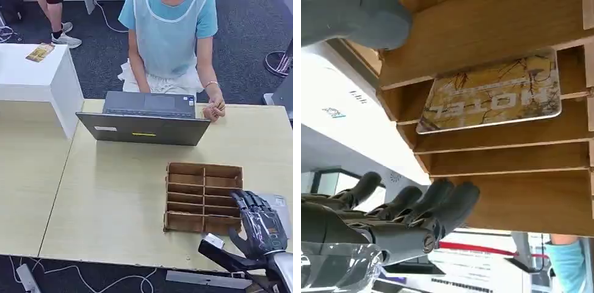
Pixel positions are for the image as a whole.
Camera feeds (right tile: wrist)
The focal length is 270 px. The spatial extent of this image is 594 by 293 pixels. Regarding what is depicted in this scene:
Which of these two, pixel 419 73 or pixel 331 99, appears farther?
pixel 331 99

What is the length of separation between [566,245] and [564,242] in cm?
1.6

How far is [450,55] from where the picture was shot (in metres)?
0.133

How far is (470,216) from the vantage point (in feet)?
0.735

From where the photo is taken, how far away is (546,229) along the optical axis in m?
0.200

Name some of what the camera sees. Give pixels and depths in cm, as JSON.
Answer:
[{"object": "gold card printed HOTEL", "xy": [490, 92], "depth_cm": 11.1}]

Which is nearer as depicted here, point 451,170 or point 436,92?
point 436,92

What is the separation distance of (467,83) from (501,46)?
2.2 centimetres

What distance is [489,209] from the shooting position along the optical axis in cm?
22.1

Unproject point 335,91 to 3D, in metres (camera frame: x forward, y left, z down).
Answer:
(0.246, 0.111, -0.054)

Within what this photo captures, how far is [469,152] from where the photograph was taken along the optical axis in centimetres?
19.0

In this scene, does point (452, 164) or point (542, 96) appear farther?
point (452, 164)

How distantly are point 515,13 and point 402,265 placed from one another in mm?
1346

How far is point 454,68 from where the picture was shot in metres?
0.129

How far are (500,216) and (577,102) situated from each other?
10.6cm

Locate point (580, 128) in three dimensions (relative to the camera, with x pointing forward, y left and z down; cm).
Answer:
(14.5, -6.7, -0.9)

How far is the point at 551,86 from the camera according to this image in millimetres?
102

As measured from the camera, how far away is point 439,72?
0.132 m
